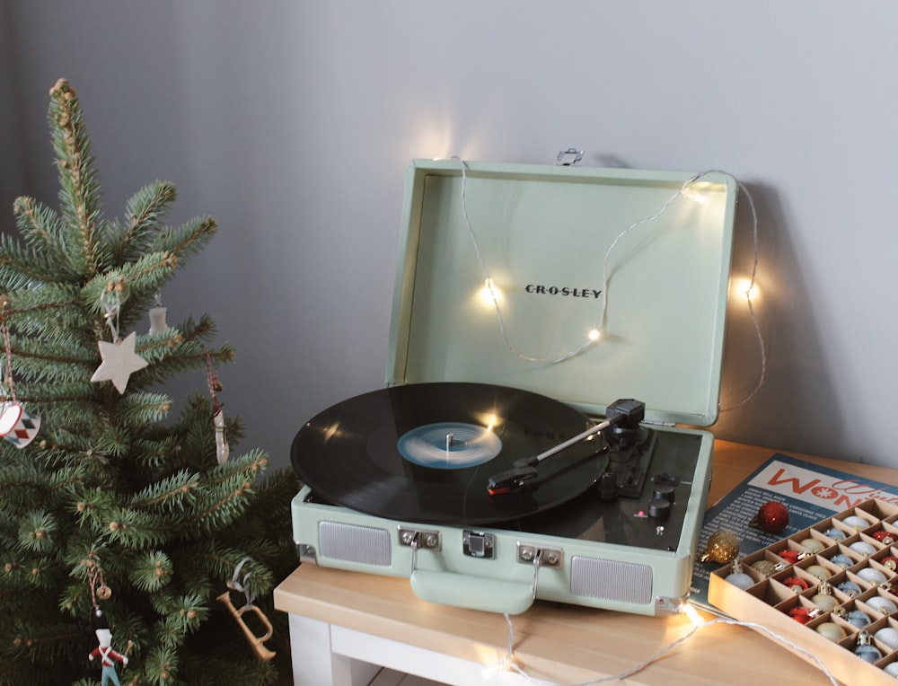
Along its longest axis, how long is the record player lid? A rough figure will do. Answer in a sentence.
Answer:
In real life, the record player lid is about 1 foot long.
Check whether the width of the white star ornament at (118,362) is under 0.26 feet. True or false?
Answer:
True
how wide is the mint green suitcase turntable, more than 0.55 feet? True or false?
Answer:
True
Tell me how far into the scene the suitcase handle sits, measured from the camera. A rough figure will do. Answer in a sentence.
Answer:
Measured from the camera, the suitcase handle is 4 feet away.
Is the suitcase handle the larger one, or is the vinyl record? Answer in a sentence.
Answer:
Comparing the suitcase handle and the vinyl record, the one that measures more along its longest axis is the vinyl record.
Order the white star ornament at (118,362) and the record player lid by distance to the camera: which is closest? Answer in a sentence.
Answer:
Measured from the camera, the closer of the white star ornament at (118,362) and the record player lid is the white star ornament.
